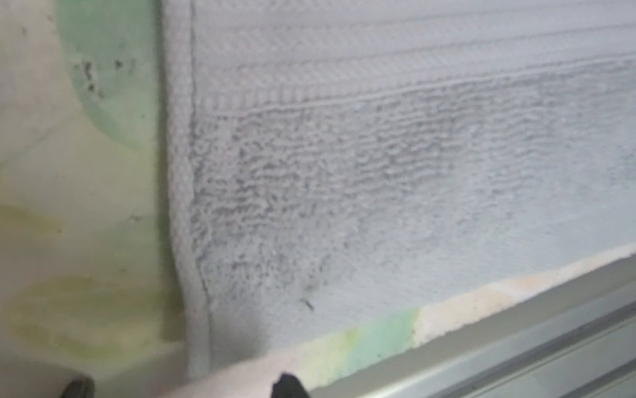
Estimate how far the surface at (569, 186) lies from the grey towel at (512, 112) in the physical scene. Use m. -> 0.037 m
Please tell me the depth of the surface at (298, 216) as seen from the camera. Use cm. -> 10.4 cm
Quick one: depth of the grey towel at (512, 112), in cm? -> 12.9 cm
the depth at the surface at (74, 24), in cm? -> 6.3 cm
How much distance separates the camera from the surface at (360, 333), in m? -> 0.132 m
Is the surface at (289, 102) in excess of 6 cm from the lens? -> yes
